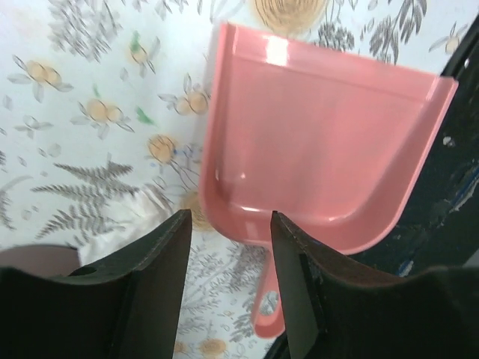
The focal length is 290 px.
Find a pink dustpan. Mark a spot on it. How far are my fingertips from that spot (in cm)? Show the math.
Where the fingertips would meet: pixel (230, 217), depth ≈ 14.9 cm
Pink dustpan: pixel (322, 134), depth ≈ 18.7 cm
Ahead = object depth − fingertip depth = 18.7 − 14.9 = 3.8 cm
Right of the fingertips ≈ 5.8 cm
Down from the fingertips ≈ -4.9 cm
Straight-line distance = √(ahead² + right² + down²) = √(3.8² + 5.8² + (-4.9)²) = 8.5 cm
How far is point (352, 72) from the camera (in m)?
0.172
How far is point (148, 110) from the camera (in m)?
0.179
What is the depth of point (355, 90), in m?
0.176
